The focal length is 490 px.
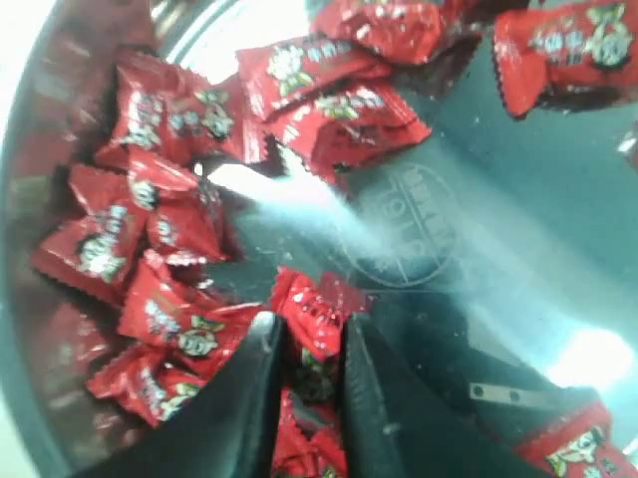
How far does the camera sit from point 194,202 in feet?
0.49

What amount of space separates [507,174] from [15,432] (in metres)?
0.15

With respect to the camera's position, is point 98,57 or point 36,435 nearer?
point 36,435

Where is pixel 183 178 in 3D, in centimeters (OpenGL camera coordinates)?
(-3.9, 1.2, -14.5)

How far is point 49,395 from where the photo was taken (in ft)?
0.45

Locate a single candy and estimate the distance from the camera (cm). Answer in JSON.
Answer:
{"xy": [310, 316], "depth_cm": 10.7}

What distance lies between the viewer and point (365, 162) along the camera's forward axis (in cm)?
15.3

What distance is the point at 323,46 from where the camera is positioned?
14.5 cm

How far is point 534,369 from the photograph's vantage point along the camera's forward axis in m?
0.14

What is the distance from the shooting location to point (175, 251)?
0.15m

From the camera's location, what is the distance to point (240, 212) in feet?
0.53

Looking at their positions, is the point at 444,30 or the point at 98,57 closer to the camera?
the point at 444,30

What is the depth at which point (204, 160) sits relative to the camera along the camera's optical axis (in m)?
0.15

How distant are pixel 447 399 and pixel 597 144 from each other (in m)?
0.09

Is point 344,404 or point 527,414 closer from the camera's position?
point 344,404

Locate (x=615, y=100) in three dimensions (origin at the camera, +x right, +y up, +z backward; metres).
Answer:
(0.085, 0.034, -0.141)

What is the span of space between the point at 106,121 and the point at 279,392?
0.11 metres

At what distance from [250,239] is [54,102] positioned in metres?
0.07
